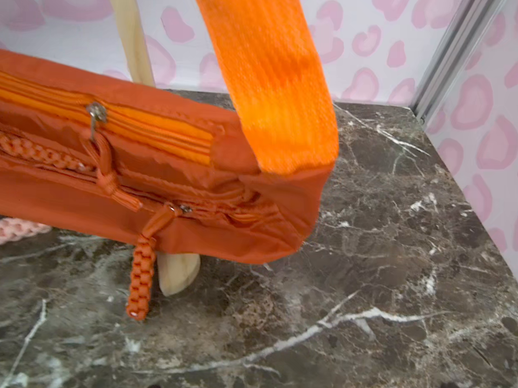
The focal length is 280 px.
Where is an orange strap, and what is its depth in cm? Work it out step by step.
Position in the image: (271, 67)
Edges: (224, 79), (315, 48)
Size in the image = √((315 - 224)² + (79 - 48)²) = 96 px
True size ≈ 3.2 cm
Depth = focal length · true size / size in the image = 280 · 3.2 / 96 = 9.3 cm
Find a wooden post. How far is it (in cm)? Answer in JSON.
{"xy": [179, 267], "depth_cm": 21.1}
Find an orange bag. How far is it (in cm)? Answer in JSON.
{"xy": [45, 142], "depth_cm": 18.2}
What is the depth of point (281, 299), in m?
0.23
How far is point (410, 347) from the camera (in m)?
0.23
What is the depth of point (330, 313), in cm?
23.1
